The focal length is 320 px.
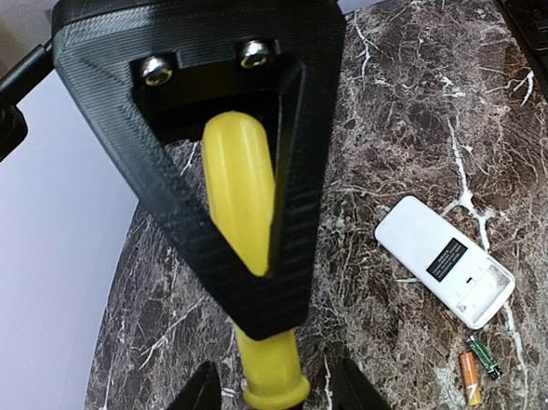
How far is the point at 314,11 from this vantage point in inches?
2.47

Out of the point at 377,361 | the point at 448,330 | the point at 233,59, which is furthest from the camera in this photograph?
the point at 377,361

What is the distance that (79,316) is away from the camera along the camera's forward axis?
515mm

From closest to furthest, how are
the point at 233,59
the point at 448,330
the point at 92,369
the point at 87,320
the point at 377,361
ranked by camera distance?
the point at 233,59, the point at 448,330, the point at 377,361, the point at 92,369, the point at 87,320

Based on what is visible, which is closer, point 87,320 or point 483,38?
point 483,38

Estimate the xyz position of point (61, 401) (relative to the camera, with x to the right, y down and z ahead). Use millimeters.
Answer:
(-408, 380, 439)

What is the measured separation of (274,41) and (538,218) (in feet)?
0.904

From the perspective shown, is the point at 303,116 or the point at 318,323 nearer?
the point at 303,116

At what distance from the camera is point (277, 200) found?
0.233ft

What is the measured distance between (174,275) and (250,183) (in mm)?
422

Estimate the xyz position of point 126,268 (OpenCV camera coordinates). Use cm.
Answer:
(-27.6, 11.8, 54.6)

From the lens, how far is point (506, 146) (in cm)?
25.2

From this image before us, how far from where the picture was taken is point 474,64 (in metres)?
0.309

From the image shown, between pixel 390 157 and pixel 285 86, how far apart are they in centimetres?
28.6

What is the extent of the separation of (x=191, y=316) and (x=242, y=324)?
1.193ft

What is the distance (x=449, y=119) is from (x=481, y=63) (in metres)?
0.098

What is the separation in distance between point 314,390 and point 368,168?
0.777 feet

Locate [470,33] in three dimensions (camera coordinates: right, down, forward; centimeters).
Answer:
(26.4, -22.9, 33.0)

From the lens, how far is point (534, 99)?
9.73 inches

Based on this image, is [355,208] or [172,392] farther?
[172,392]

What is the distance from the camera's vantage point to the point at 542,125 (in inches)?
9.20

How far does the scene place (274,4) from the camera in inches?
2.35

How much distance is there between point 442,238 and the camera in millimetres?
243
